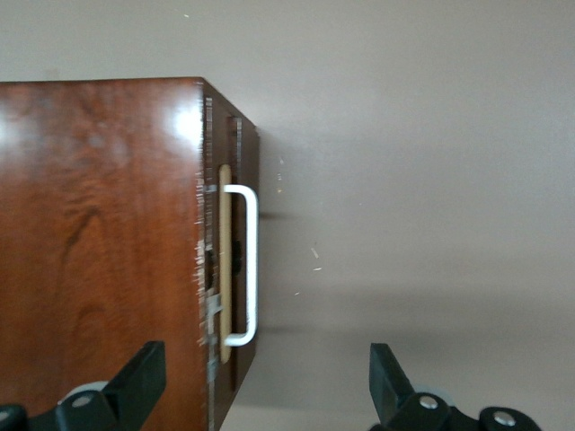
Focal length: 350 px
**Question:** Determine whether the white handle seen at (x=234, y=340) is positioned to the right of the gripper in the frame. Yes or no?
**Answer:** no

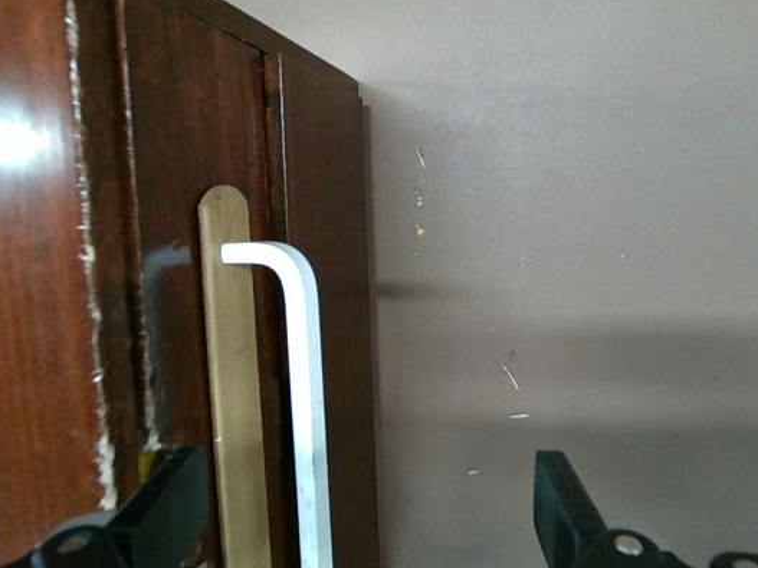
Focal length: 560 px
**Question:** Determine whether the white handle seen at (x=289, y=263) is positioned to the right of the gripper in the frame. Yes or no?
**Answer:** no

